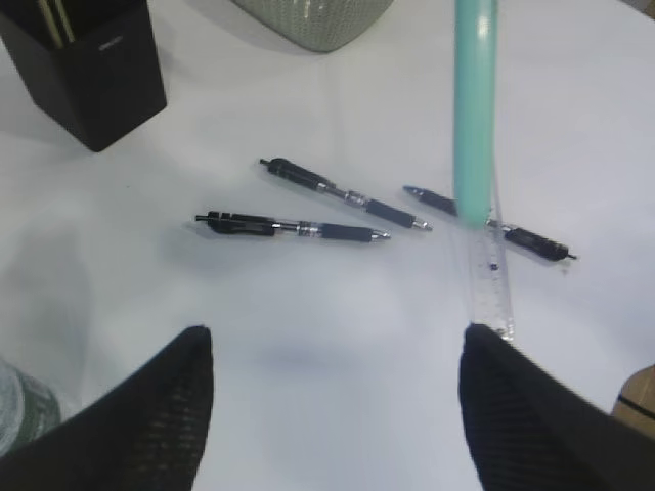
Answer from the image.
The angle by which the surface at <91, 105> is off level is 90°.
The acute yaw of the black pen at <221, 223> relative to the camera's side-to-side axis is 2°.
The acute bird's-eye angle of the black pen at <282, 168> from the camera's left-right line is 21°.
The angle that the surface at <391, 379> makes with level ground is 0°.
